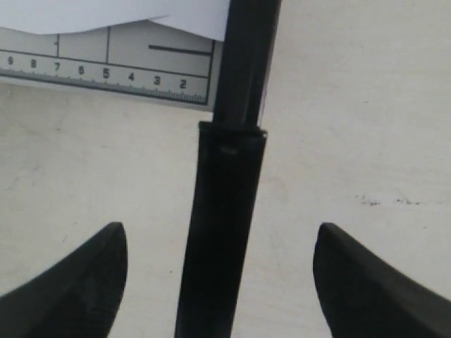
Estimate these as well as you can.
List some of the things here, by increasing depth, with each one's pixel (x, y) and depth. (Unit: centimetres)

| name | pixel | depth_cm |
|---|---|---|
| white paper sheet | [208, 18] | 11.4 |
| white paper sheet | [32, 16] | 13.3 |

